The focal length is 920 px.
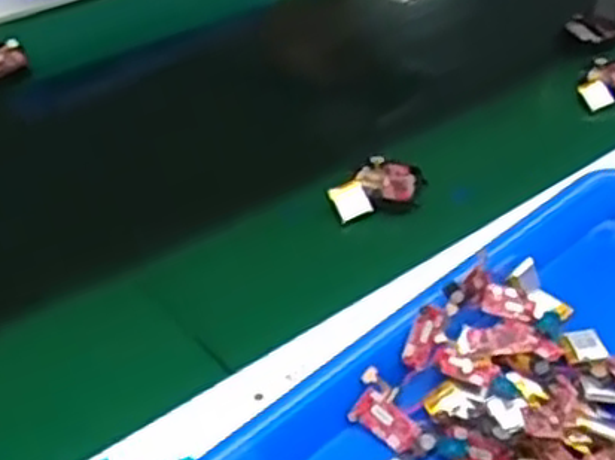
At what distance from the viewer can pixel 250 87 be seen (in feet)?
3.759

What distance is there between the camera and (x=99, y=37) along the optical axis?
765 millimetres

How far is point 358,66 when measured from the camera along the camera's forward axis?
131.0 centimetres

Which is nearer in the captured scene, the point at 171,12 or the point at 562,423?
the point at 562,423

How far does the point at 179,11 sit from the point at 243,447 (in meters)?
0.499

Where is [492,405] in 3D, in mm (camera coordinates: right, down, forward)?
(82, 78, 411)

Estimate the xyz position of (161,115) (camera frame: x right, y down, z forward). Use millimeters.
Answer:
(-162, -128, 1038)

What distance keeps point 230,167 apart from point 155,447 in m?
0.734

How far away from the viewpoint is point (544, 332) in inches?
17.45

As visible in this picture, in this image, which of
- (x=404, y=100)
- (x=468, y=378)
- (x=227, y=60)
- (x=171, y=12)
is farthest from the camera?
(x=404, y=100)

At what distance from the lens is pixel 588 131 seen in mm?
621

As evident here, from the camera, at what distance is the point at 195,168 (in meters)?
1.082

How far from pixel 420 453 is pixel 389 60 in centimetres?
97.0

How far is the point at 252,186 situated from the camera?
1153 millimetres

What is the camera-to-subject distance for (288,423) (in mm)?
393

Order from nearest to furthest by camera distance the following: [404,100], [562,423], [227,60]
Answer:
[562,423], [227,60], [404,100]

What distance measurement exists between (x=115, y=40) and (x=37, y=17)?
0.065m

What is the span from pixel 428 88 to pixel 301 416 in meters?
1.000

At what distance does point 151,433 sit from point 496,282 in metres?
0.181

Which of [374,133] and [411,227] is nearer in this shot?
[411,227]

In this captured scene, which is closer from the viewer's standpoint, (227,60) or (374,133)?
(227,60)

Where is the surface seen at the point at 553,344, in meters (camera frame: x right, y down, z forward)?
(0.118, 0.055, 0.438)

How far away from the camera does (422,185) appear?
0.546 metres
